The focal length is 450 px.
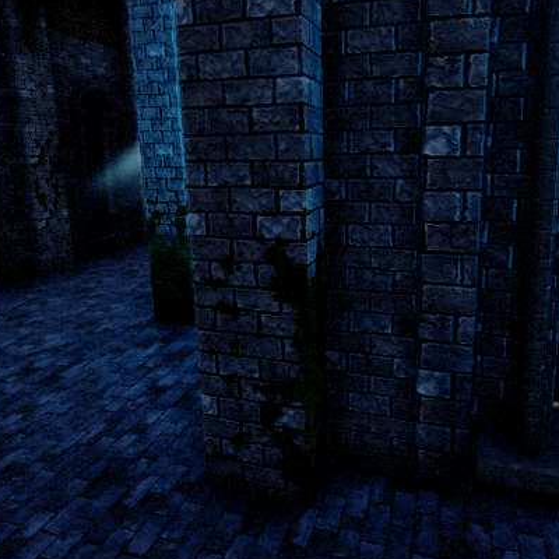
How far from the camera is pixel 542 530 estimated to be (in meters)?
3.49

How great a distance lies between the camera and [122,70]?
1327 centimetres

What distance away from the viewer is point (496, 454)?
11.2ft

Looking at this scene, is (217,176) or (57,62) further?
(57,62)

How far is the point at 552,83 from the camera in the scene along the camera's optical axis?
2601mm

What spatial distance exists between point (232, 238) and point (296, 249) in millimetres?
521

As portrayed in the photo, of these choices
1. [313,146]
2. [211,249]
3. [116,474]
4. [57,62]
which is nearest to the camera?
[313,146]

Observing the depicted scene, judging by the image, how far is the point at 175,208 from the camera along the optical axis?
729cm

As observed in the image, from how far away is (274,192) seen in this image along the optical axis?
10.6ft

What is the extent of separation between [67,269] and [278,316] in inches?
394

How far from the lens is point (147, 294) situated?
9.62 m

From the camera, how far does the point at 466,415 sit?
365 centimetres

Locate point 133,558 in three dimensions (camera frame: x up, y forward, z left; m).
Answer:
(-1.99, 3.59, 1.04)

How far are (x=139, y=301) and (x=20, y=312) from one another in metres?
2.08

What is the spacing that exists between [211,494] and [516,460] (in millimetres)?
2500

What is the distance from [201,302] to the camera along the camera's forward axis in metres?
3.71

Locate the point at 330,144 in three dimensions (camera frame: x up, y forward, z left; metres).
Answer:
(1.09, 3.48, -0.41)

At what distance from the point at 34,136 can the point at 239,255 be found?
943 centimetres

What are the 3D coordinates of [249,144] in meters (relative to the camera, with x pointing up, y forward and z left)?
(0.99, 3.19, 0.21)

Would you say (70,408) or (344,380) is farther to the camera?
(70,408)

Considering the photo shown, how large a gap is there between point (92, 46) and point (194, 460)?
12.0 m

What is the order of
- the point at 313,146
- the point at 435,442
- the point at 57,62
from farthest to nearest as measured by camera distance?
the point at 57,62, the point at 435,442, the point at 313,146

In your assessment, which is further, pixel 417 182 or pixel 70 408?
pixel 70 408
